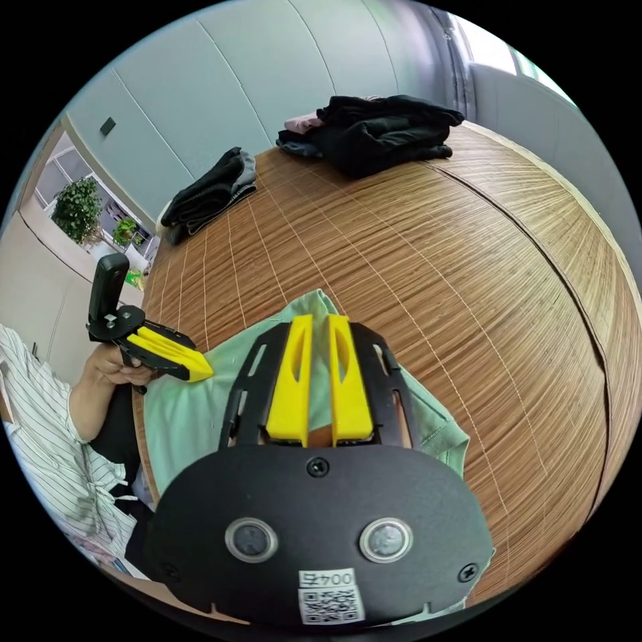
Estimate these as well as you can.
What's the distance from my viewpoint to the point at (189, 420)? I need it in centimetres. Approx. 22.6 centimetres
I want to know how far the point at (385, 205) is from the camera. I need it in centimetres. Approx. 29.8 centimetres
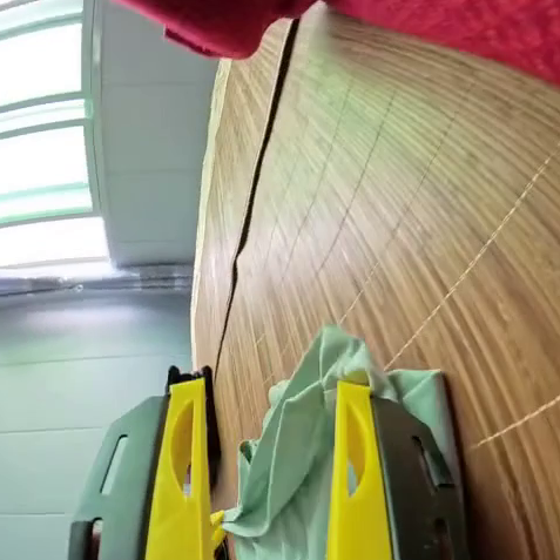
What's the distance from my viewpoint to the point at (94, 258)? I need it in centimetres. Approx. 293.4 centimetres
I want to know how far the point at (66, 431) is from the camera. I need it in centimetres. Approx. 200.0 centimetres
